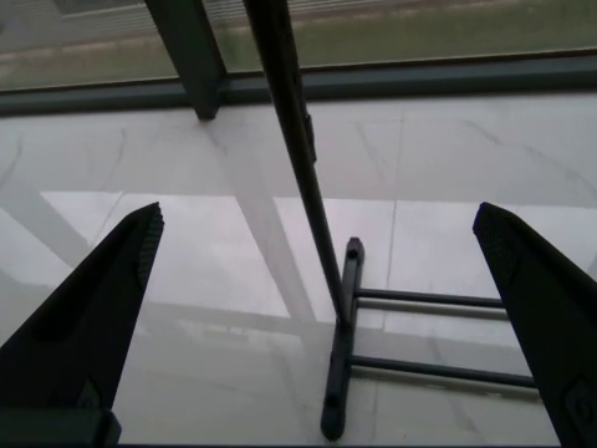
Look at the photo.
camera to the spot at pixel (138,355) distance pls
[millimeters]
869
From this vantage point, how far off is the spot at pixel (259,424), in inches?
29.2
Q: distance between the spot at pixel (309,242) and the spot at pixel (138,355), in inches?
18.1
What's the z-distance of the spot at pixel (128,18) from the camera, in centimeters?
128.3
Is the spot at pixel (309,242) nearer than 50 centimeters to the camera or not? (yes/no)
no
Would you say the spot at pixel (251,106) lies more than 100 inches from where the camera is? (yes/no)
no
